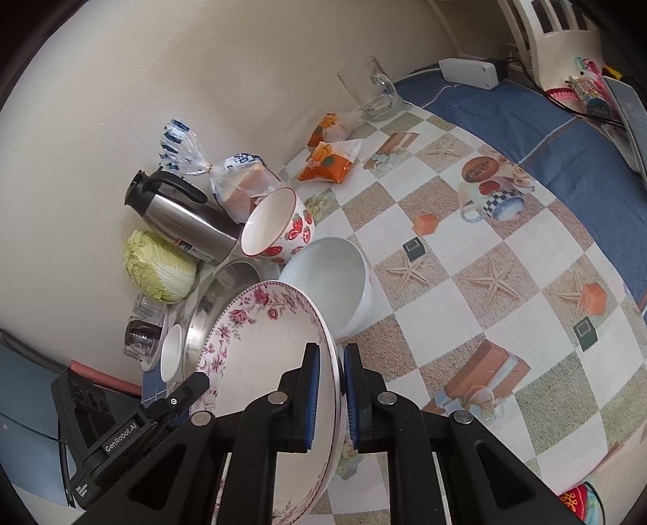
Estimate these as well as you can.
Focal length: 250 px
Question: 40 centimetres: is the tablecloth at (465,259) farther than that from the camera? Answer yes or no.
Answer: No.

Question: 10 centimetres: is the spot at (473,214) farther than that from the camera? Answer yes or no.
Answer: Yes.

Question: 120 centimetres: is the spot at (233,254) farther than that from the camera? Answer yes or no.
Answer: No.

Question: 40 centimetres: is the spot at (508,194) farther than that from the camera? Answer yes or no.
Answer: No.

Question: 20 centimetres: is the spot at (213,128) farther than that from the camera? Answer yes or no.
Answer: Yes.

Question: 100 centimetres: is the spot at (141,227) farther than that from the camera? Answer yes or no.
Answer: No.

